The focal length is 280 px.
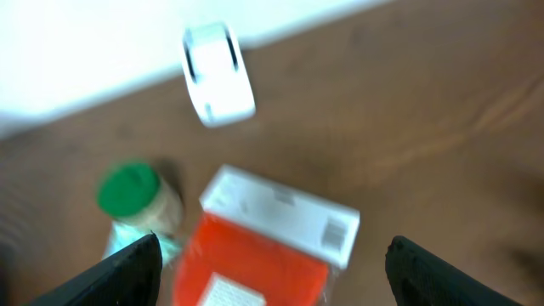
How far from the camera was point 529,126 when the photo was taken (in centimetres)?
41.2

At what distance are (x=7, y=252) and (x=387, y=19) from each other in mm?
799

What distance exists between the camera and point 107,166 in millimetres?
458

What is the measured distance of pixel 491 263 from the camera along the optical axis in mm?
310

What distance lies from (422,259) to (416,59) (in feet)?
1.803

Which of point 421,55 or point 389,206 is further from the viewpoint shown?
point 421,55

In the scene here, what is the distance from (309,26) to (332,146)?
34.6cm

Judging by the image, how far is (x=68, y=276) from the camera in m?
0.354

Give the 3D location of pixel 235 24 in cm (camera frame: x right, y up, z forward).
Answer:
(-8.4, 26.7, 57.3)

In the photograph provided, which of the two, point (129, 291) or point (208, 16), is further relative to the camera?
point (208, 16)

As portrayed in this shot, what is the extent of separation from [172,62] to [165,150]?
224 millimetres

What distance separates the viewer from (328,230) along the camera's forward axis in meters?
0.340

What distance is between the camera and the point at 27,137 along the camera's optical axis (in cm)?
52.0

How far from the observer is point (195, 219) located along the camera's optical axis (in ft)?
1.255

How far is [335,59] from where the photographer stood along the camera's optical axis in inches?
21.85

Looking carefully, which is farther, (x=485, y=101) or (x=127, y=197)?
(x=485, y=101)

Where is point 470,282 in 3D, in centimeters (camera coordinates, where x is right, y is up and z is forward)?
(4.5, -3.0, 6.3)
